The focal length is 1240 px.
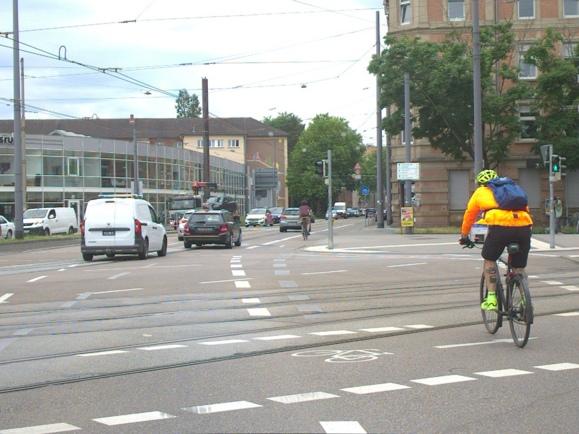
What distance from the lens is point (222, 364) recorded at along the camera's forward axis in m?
10.8

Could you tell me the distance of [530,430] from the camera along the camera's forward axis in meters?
8.09

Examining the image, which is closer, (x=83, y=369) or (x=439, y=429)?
(x=439, y=429)

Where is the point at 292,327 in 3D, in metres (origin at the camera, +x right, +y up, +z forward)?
(0.04, -1.24, 14.05)

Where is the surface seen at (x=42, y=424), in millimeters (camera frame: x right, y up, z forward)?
(-1619, -1352, 8106)

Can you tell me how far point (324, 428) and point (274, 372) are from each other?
7.20 feet

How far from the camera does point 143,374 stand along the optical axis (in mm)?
10330

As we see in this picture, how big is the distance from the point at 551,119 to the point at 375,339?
54.3 m

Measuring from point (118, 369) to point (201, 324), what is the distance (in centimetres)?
419

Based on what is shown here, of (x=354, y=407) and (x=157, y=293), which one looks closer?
(x=354, y=407)

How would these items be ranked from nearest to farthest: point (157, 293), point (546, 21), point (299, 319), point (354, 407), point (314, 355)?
point (354, 407) < point (314, 355) < point (299, 319) < point (157, 293) < point (546, 21)

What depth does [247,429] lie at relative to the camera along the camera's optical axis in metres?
7.92

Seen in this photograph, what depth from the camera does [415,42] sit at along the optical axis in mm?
64076

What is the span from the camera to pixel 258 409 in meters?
8.60

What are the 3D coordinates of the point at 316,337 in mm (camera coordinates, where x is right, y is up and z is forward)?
(272, -1236, 12738)

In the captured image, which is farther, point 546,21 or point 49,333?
point 546,21

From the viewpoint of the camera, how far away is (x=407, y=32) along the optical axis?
73.4 meters

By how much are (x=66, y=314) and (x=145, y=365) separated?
5.90 meters

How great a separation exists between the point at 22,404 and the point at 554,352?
5.41 m

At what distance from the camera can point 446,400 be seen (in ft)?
29.8

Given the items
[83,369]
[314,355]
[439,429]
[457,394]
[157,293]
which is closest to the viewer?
[439,429]

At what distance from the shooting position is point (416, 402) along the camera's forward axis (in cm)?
894

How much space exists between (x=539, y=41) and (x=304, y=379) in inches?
2532
